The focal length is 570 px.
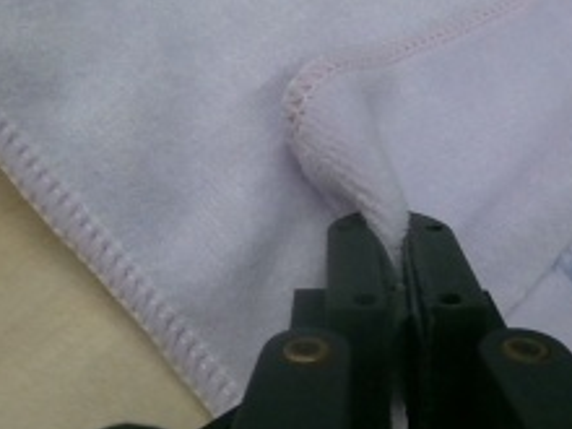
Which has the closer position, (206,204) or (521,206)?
(206,204)

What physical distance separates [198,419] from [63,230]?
36 millimetres

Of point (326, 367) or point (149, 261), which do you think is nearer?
point (326, 367)

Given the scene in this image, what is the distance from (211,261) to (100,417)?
35mm

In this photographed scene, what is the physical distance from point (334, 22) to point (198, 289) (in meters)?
0.079

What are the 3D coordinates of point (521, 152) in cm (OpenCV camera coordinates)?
(6.0, -1.6, 14.0)

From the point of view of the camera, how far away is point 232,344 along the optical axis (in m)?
0.092

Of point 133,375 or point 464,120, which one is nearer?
point 133,375

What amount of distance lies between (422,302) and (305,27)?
0.081 m

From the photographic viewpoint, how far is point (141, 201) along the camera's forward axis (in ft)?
0.319

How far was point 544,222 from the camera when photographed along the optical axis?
12.7cm

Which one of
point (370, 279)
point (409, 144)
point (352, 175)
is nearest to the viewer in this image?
point (370, 279)

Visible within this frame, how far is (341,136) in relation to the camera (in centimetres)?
10.8

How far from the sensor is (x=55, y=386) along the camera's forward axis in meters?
0.101

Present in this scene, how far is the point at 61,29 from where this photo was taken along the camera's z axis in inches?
4.13

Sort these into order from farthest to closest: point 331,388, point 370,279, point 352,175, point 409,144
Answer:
1. point 409,144
2. point 352,175
3. point 370,279
4. point 331,388

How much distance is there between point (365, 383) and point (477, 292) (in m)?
0.020

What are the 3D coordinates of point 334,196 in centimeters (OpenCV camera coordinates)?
(1.0, -0.3, 10.9)

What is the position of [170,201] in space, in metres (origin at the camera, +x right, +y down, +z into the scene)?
(-0.020, -0.002, 0.099)

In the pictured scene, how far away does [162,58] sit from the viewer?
0.368 feet

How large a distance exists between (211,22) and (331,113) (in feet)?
0.114

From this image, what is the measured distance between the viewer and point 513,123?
0.478ft

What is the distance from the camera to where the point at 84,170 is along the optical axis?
0.097 metres
